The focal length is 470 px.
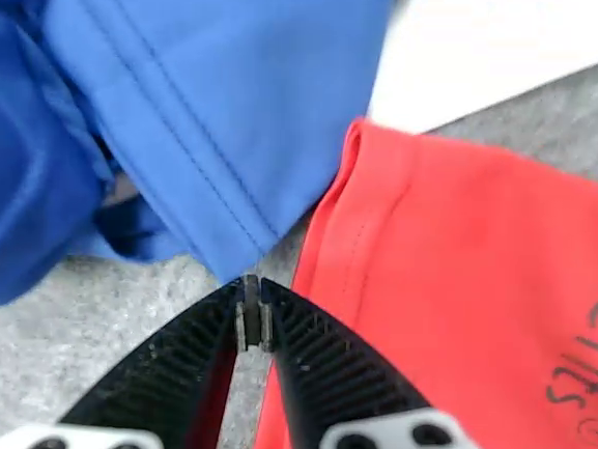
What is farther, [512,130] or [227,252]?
[512,130]

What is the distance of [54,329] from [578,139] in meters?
0.168

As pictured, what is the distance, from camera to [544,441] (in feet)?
0.496

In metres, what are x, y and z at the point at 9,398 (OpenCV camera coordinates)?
(-0.087, 0.053, 0.140)

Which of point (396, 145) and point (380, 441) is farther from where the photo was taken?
point (396, 145)

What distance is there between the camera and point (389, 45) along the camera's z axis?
0.134 m

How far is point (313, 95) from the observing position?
11.4 cm

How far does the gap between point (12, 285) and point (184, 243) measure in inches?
1.51

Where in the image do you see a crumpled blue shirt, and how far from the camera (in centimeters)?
(195, 93), 9.8 centimeters

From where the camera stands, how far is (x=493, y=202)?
144 mm

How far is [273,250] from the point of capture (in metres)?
0.142

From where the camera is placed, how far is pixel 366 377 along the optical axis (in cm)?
9.0

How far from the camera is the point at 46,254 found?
10.2cm

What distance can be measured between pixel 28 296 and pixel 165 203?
0.207 ft

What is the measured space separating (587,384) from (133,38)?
160 millimetres

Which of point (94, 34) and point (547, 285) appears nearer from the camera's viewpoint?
point (94, 34)

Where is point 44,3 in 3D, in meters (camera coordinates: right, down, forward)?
(-0.051, -0.044, 0.091)

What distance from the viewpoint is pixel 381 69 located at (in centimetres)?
13.5
